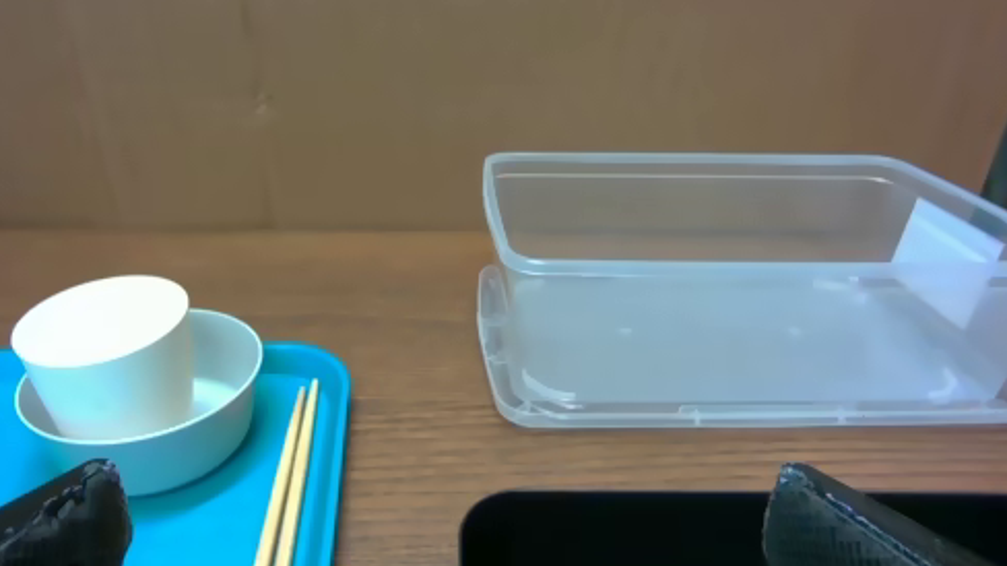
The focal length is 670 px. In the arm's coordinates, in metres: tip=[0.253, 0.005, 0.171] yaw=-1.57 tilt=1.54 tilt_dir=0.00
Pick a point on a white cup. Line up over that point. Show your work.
White cup: pixel (102, 358)
Going straight down, the gripper lands: below the image
Error right in the image ≈ -0.153 m
Error up in the image ≈ 0.174 m
Image right, in the arm's axes = (cos(yaw), sin(yaw)) = (cos(-1.57), sin(-1.57)) = (0.001, -1.000)
Image up, in the arm's axes = (-sin(yaw), cos(yaw)) = (1.000, 0.001)
Move = error right * image right + error up * image up = -0.153 * (0.001, -1.000) + 0.174 * (1.000, 0.001) = (0.174, 0.153) m
New position = tip + move = (0.253, 0.005) + (0.174, 0.153) = (0.427, 0.158) m
Length of the move = sqrt(0.174^2 + 0.153^2) = 0.232 m
Already lined up (within 0.02 m)? 0.232 >= 0.02, so no
